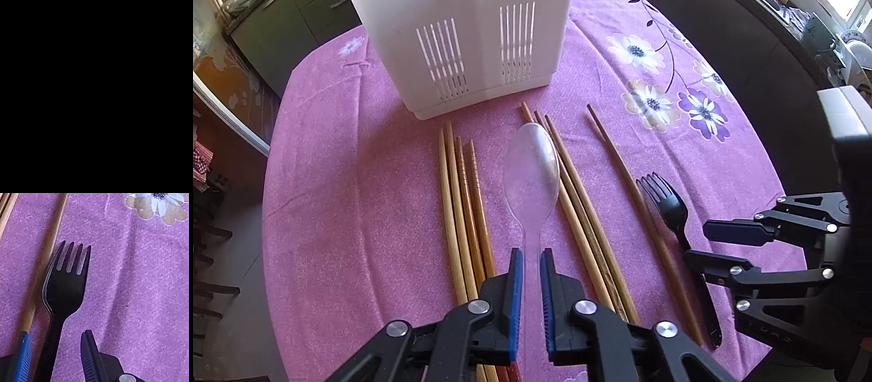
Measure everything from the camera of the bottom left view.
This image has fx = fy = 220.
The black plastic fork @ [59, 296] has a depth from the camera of 13.7 centimetres.
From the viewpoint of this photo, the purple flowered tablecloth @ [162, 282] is 15.2 centimetres away.
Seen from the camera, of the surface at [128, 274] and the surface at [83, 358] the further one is the surface at [128, 274].
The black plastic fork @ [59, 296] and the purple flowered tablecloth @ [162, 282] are 7.2 centimetres apart.
